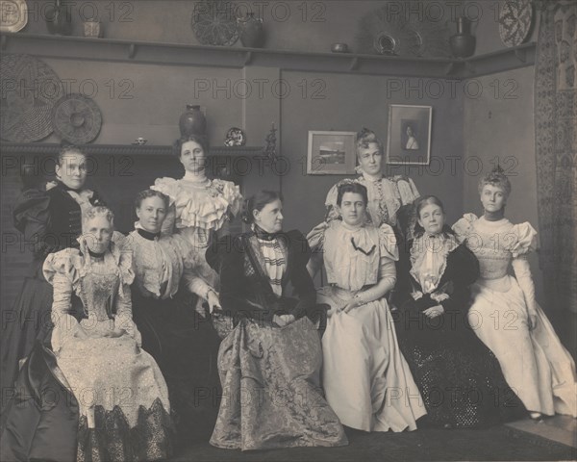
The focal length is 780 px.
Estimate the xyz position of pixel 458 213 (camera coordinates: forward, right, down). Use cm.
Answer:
(573, 124, -13)

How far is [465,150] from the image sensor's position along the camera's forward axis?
5.84m

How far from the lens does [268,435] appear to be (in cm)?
416

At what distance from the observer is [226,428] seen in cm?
417

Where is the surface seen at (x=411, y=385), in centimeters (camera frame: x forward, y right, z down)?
(464, 73, 92)

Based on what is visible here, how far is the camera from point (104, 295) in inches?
162

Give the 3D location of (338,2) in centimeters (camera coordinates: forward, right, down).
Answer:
(567, 36, -166)

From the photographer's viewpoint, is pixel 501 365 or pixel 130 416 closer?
pixel 130 416

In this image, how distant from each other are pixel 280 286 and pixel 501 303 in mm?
1448

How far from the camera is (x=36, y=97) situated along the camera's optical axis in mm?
5219

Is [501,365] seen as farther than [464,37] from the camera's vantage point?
No

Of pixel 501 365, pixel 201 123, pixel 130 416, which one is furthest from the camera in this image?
pixel 201 123

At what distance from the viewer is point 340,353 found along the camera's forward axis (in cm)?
453

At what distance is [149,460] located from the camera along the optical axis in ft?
13.0

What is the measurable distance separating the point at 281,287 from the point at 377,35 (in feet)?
7.66

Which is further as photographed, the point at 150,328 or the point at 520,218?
the point at 520,218

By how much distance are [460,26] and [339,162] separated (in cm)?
137

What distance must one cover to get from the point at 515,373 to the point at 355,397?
1036 millimetres

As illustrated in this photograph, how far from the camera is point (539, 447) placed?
4.45 m

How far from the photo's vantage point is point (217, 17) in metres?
5.54

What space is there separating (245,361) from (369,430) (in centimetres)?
87

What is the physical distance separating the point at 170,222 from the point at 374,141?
144 cm

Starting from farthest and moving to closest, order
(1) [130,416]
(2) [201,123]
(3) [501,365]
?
(2) [201,123] → (3) [501,365] → (1) [130,416]
